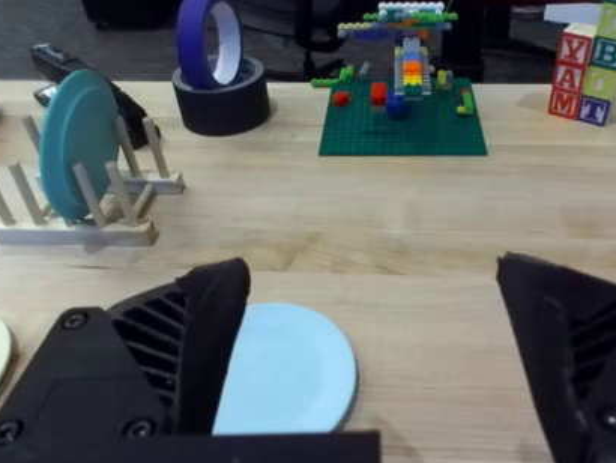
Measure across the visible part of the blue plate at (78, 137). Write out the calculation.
Real span ≈ 10.7 cm
Opposite edges: (78, 71), (78, 218)
Span in the image = 218 − 71 = 147 px
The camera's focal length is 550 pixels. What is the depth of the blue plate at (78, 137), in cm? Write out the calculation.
Depth = focal length × real span / span in the image = 550 × 10.7 / 147 = 40.0 cm
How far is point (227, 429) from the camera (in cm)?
30.4
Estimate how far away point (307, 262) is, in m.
0.41
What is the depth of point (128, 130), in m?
0.53
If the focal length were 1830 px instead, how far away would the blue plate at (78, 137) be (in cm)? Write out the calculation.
Depth = focal length × real span / span in the image = 1830 × 10.7 / 147 = 133.2 cm
